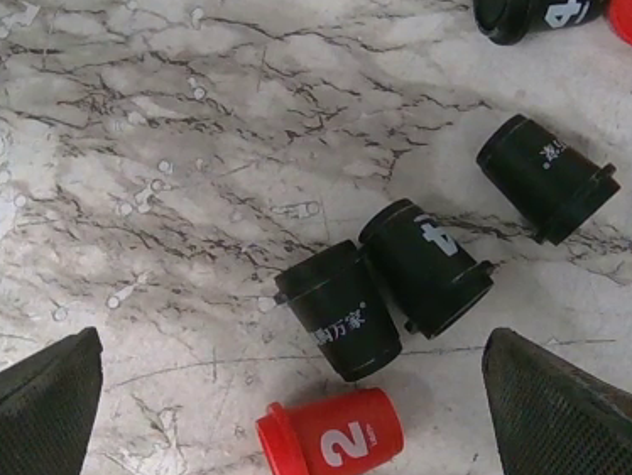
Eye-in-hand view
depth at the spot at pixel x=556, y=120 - 0.265 meters.
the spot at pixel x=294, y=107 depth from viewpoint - 0.263 meters.
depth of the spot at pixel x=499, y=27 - 0.251 meters.
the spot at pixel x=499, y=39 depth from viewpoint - 0.258 meters.
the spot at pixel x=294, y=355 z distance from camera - 0.243 meters.
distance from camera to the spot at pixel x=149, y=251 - 0.250 meters.
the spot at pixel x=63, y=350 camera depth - 0.124 meters.
